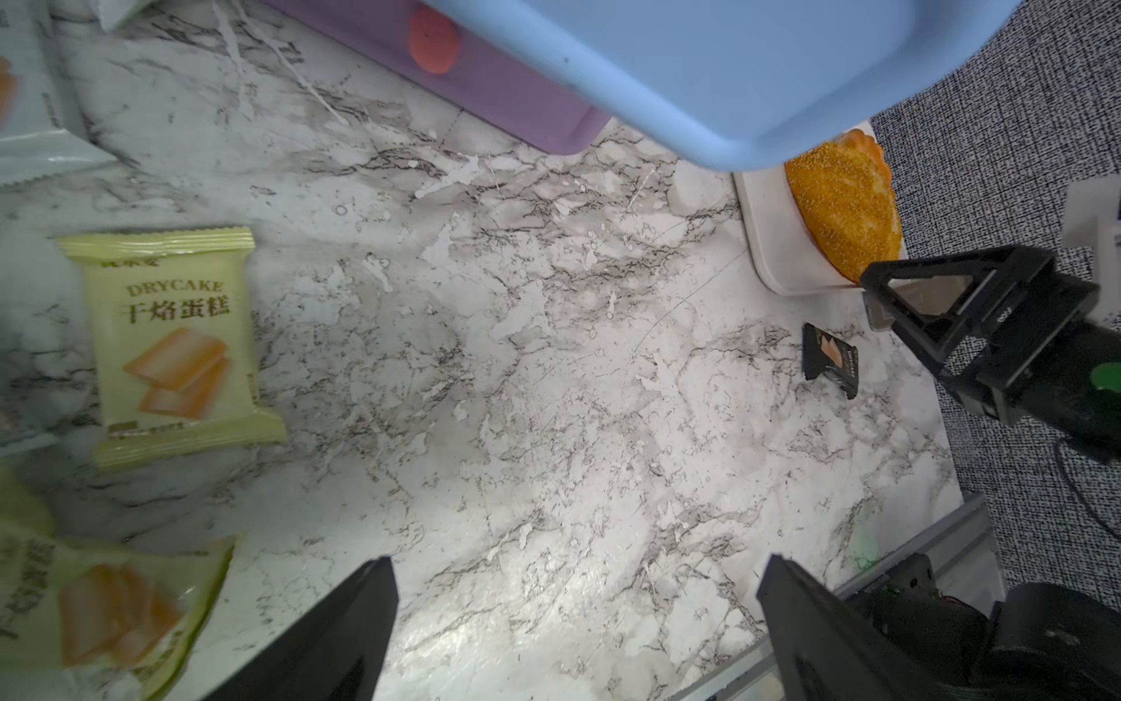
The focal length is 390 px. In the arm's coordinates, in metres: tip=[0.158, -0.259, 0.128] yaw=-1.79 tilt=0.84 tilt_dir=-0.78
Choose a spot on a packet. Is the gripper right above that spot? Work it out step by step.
Packet: at (165, 283)
Where the gripper would land: (450, 512)
Gap right in the image ~ -0.114 m
Gap up in the image ~ 0.086 m
Image right, in the arm's axes = (cos(yaw), sin(yaw)) = (cos(-1.79), sin(-1.79)) = (-0.217, -0.976)
Image up, in the arm's axes = (-sin(yaw), cos(yaw)) = (0.976, -0.217)
Move = gap right * image right + gap up * image up = -0.114 * (-0.217, -0.976) + 0.086 * (0.976, -0.217) = (0.109, 0.093) m
Target = tip + move = (0.158, -0.259) + (0.109, 0.093) = (0.267, -0.166) m
Length of the move = sqrt(0.109**2 + 0.093**2) = 0.143 m
Lined up (within 0.02 m)? 0.143 >= 0.02, so no
